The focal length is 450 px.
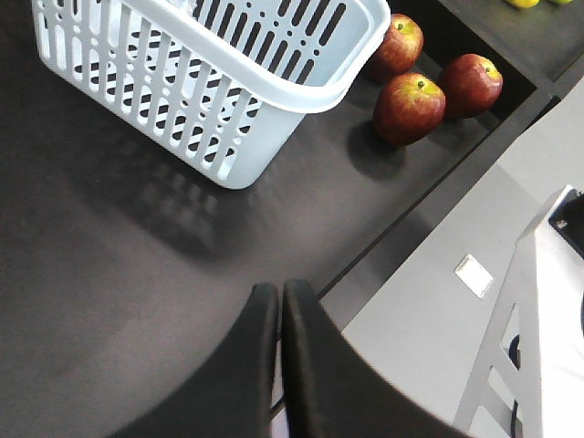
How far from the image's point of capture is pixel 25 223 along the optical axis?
31.9 cm

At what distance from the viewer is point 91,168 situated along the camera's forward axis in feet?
1.20

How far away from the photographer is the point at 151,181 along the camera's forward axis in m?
0.38

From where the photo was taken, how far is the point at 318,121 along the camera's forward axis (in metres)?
0.51

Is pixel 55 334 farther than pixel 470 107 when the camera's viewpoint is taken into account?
No

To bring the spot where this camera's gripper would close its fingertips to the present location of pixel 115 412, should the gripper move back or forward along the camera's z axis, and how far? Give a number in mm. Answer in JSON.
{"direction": "forward", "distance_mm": 158}

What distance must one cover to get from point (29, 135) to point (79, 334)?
0.17m

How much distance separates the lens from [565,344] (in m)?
0.40

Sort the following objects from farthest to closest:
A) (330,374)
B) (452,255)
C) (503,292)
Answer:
(452,255)
(503,292)
(330,374)

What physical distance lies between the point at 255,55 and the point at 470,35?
0.35m

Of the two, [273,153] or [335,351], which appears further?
[273,153]

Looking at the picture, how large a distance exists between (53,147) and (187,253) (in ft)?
0.45

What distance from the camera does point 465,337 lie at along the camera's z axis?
54.21 inches

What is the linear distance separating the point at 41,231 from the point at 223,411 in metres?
0.30

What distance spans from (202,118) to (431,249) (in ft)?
4.30

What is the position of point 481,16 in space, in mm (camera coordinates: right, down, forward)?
(365, -340, 845)

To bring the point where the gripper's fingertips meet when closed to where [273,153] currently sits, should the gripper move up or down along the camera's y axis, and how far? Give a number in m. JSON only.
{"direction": "up", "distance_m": 0.068}

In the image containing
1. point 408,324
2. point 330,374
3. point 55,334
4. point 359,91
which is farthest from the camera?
point 408,324

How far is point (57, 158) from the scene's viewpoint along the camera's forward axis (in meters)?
0.36

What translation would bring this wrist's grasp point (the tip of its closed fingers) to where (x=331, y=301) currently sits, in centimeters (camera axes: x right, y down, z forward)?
(3.2, 3.9, 18.5)

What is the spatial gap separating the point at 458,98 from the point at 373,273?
0.34m

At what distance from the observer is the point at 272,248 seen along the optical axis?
0.39m

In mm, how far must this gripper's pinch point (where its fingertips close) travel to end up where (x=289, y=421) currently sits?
27

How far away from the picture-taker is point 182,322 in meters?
0.33

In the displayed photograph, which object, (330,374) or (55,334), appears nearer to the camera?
(330,374)

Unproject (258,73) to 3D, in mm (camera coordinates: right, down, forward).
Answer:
(-16, -78, 277)

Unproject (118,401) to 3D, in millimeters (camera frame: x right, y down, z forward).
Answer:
(-103, 125, 282)
